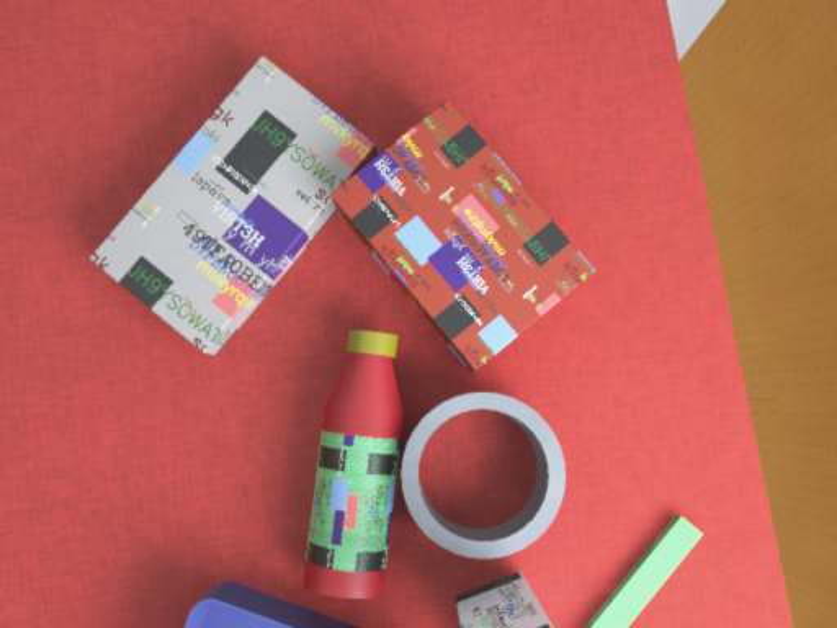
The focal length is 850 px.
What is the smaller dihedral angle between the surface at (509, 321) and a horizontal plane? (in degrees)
About 0 degrees
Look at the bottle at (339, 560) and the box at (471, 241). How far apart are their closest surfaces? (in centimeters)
About 2.2 cm
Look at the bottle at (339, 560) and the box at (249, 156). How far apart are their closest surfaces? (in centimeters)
About 5.9 cm
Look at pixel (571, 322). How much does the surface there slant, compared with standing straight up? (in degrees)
About 90 degrees
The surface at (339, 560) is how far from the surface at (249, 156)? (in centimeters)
About 24.9 cm
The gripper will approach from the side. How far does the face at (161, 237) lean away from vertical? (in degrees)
About 90 degrees
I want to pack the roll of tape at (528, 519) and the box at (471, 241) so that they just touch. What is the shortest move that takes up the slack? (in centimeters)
About 1.3 cm
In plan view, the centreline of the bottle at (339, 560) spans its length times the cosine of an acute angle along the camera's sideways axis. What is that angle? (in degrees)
About 83 degrees
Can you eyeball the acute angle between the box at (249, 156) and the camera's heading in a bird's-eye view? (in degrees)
About 39 degrees
